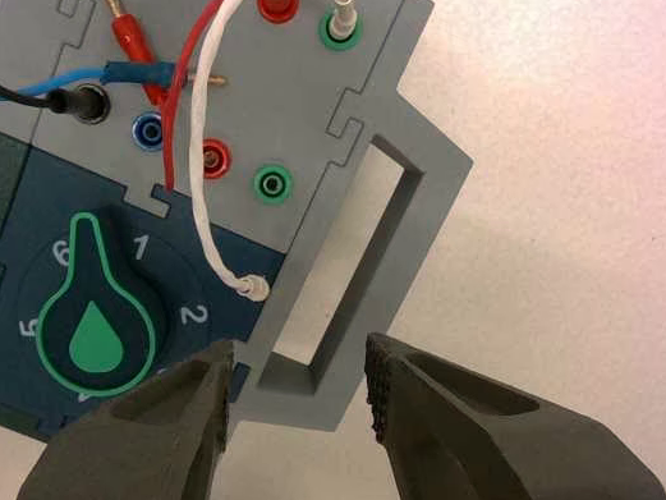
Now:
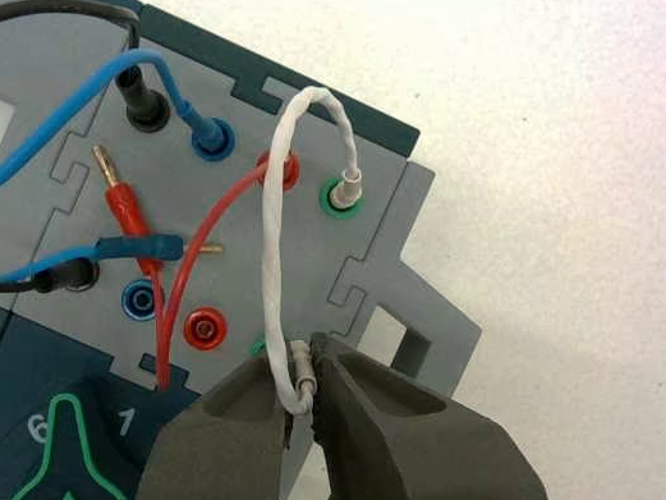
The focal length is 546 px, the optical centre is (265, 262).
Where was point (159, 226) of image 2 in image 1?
[163, 56]
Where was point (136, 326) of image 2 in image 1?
[146, 157]
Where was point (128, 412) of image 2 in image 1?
[142, 238]
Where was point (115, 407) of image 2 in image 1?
[131, 233]
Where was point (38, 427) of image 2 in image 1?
[62, 252]
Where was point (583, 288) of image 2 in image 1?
[586, 142]
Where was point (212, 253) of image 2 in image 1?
[216, 85]
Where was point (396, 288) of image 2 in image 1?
[393, 120]
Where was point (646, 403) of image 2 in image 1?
[637, 256]
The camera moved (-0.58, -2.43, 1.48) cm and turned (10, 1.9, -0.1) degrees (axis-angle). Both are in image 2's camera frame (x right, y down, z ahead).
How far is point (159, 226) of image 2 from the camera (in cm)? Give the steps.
In image 1: (163, 56)
Lens distortion: small
With the camera's turn undone = (163, 56) rotated by (-10, -1.9, 0.1) degrees = (150, 158)
Shift in y = 158 - 226 = -68 px
Pixels from centre = 158 - 262 = -104 px
Depth = (focal length · move down - pixels from centre · move ahead) / shift = (546 · (-2.43) - (-104) · 1.48) / (-68) = (-1326.78 - (-153.92)) / (-68) = -1172.86 / (-68) = 17.2 cm
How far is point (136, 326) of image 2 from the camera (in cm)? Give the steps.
In image 1: (146, 157)
Lens distortion: small
With the camera's turn undone = (146, 157) rotated by (-10, -1.9, 0.1) degrees = (129, 253)
Shift in y = 253 - 326 = -73 px
Pixels from centre = 253 - 262 = -9 px
Depth = (focal length · move down - pixels from centre · move ahead) / shift = (546 · (-2.43) - (-9) · 1.48) / (-73) = (-1326.78 - (-13.32)) / (-73) = -1313.46 / (-73) = 18.0 cm
